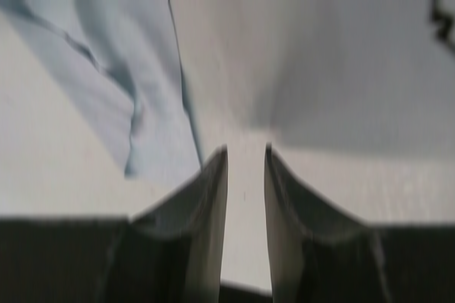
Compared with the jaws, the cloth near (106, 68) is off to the left.
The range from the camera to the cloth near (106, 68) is 18.1 centimetres.
